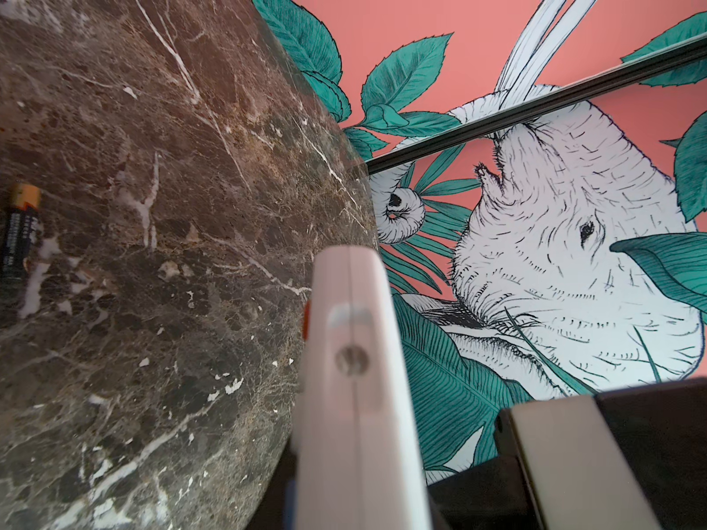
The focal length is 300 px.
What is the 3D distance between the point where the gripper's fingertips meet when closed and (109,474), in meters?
0.149

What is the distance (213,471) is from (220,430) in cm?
2.4

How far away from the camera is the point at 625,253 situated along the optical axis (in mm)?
673

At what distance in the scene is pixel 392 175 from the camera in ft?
2.953

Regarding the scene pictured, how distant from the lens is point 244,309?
273mm

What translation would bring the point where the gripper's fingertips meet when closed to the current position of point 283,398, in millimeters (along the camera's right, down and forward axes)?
(-67, 78, 207)

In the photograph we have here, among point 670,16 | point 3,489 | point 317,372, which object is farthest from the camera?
point 670,16

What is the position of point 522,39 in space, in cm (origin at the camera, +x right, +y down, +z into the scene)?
(33.8, -42.3, 59.6)

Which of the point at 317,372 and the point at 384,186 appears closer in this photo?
the point at 317,372

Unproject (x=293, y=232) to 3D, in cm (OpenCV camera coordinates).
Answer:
(-7.9, -4.0, 38.5)

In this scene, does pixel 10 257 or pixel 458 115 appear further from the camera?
pixel 458 115

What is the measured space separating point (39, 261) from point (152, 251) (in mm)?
60

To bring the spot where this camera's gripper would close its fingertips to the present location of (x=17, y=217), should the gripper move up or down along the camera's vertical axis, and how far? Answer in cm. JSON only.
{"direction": "up", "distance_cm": 6.9}

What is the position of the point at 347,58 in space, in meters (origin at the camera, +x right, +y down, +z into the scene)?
(-0.012, -0.371, 0.562)

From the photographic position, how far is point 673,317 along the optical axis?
2.063 ft

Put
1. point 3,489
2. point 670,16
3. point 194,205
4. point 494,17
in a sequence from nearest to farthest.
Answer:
point 3,489 → point 194,205 → point 494,17 → point 670,16

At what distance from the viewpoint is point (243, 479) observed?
0.776ft

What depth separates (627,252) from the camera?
0.671m

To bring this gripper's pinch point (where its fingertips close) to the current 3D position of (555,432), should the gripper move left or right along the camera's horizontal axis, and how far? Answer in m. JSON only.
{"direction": "right", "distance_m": 0.057}

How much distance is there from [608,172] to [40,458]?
3.189 ft

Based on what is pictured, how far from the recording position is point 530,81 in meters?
0.706

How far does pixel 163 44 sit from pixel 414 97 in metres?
0.577

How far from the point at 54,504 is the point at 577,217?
90.4 centimetres

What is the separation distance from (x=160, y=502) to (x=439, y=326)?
699mm

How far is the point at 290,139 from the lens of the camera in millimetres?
426

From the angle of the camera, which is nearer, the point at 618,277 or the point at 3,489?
the point at 3,489

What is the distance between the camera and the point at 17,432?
0.126 metres
